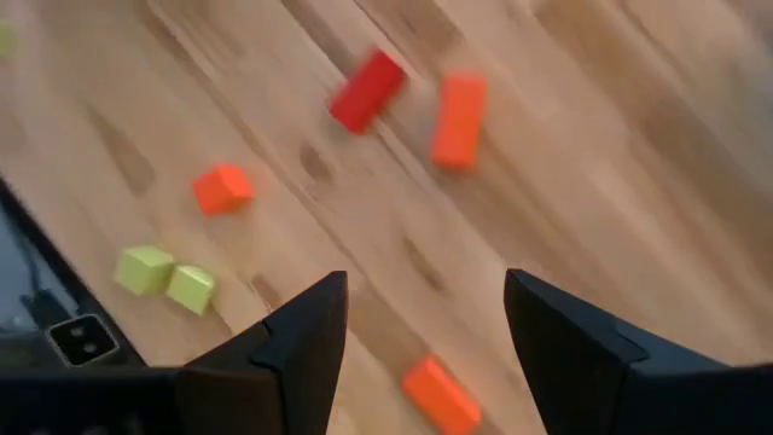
The orange cube width? About 4.3 centimeters
how far between the orange cube located at (x=224, y=190) and the small orange block located at (x=437, y=395) About 23.3 centimeters
Could you estimate how far the small orange block is from the camera? About 30.4 centimeters
